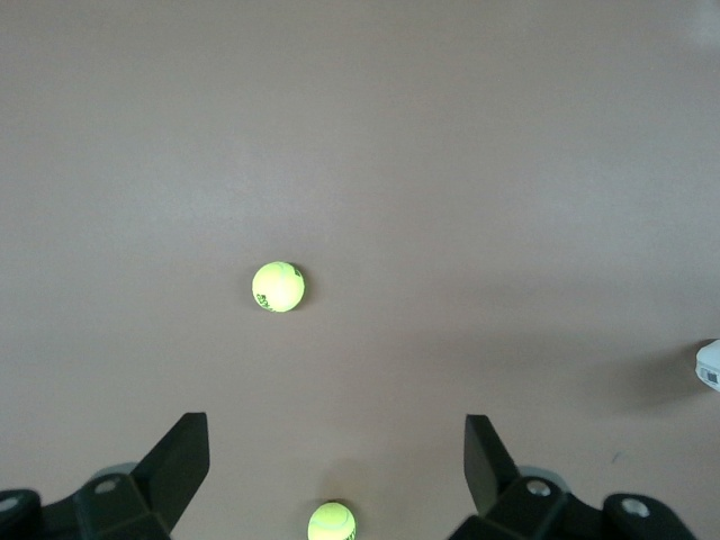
fingertips → the tennis ball @ (278, 284): 41 centimetres.
